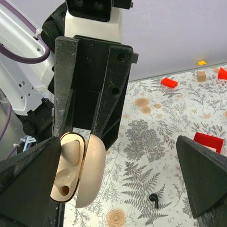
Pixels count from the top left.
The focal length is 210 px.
How far must you still advance to be level with the red box at (207, 141) (millimetres)?
Answer: 187 mm
Left/right offset of the red box at (207, 141) with respect to the end effector (millimetres)?
Answer: 213 mm right
